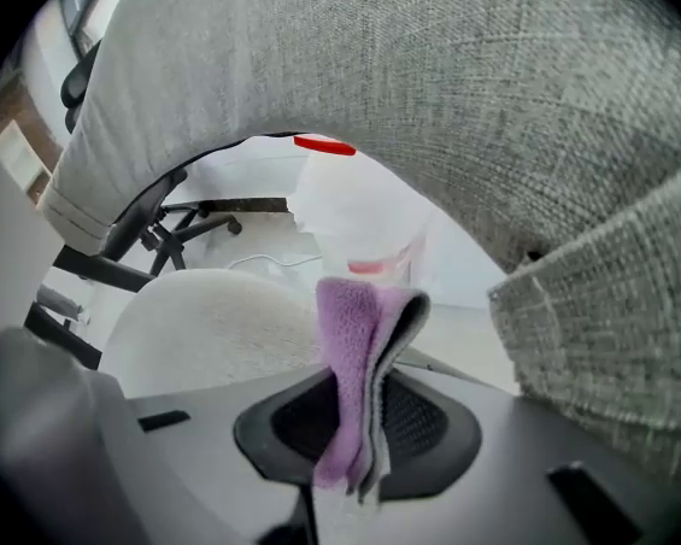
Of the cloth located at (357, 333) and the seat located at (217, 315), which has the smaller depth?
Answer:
The cloth
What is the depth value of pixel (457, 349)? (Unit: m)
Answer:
0.497 meters
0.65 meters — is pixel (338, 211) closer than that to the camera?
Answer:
Yes
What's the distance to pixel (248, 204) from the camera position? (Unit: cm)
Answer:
88.5 centimeters
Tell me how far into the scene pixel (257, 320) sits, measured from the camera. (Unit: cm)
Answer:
15.7 centimeters
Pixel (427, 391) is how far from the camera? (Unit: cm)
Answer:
6.3 centimeters
